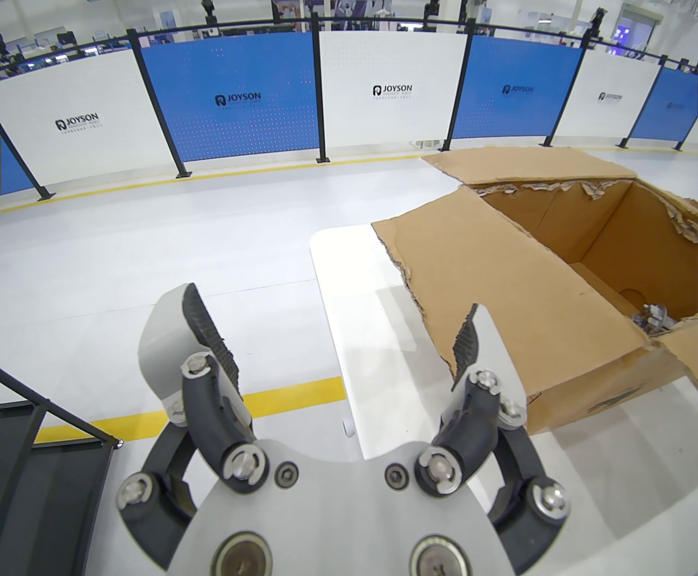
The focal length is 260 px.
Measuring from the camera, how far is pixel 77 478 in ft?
2.413

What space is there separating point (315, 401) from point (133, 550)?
0.681m

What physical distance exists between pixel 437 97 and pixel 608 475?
3260mm

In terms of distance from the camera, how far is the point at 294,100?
2351 mm

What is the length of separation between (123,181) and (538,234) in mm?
3343

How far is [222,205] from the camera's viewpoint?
6.783 feet

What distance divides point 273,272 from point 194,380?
145.8 cm

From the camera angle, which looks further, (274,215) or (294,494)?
(274,215)

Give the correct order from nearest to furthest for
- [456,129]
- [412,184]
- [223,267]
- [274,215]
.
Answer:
1. [223,267]
2. [274,215]
3. [412,184]
4. [456,129]

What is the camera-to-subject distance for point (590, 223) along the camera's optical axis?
375 mm

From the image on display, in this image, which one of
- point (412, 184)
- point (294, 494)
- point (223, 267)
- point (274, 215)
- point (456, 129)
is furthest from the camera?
point (456, 129)

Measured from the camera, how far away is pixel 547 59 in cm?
243.2

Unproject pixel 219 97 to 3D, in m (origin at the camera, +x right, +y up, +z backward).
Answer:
(-1.045, 1.729, -2.202)

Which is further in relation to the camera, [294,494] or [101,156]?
[101,156]

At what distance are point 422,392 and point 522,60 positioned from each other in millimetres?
3700

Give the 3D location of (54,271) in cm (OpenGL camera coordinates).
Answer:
(-177.7, 14.1, -151.6)

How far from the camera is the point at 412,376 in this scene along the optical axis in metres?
0.303

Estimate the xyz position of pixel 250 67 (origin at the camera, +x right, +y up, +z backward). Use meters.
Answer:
(-0.750, 1.918, -2.110)

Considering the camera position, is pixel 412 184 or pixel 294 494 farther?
pixel 412 184

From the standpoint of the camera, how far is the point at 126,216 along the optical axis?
197.1 centimetres

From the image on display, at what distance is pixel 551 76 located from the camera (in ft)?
8.382

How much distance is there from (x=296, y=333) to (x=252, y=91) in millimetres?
2299

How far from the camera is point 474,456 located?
6.9 cm
